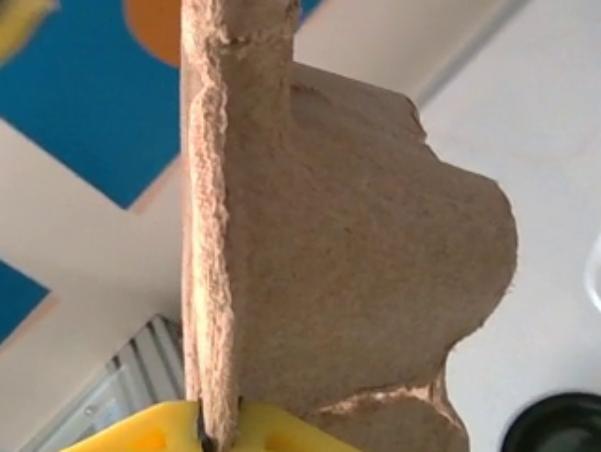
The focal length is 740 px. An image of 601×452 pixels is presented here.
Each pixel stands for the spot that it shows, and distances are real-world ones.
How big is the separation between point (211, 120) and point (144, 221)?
73.9 centimetres

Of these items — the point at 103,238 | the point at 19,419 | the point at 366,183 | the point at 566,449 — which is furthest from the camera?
the point at 19,419

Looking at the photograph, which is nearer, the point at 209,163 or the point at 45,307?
the point at 209,163

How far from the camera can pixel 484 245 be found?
4.41 inches

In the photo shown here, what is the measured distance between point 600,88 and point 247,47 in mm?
643

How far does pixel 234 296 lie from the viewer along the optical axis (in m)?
0.078

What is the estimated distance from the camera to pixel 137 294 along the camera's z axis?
0.841m

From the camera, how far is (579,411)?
466 mm

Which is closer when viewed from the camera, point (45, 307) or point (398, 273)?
point (398, 273)

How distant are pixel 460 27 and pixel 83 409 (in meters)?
0.625

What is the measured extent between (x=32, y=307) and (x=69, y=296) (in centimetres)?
4.2

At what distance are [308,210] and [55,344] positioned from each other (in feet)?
2.626

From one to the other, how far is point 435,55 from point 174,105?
0.317 metres

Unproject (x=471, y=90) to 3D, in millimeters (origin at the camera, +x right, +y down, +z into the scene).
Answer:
(168, -136, 752)

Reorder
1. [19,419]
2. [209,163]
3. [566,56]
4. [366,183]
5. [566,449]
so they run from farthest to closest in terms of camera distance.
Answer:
[19,419]
[566,56]
[566,449]
[366,183]
[209,163]

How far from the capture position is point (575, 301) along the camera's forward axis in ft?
1.858

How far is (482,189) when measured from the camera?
0.115 meters

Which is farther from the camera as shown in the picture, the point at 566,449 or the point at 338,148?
the point at 566,449

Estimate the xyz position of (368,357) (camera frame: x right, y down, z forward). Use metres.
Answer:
(0.009, 0.019, 0.107)

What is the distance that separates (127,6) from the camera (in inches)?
26.61

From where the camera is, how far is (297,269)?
9.3cm

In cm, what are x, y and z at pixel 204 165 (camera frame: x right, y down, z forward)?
(-1.0, -0.7, 7.8)

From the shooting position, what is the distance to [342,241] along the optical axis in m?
0.096
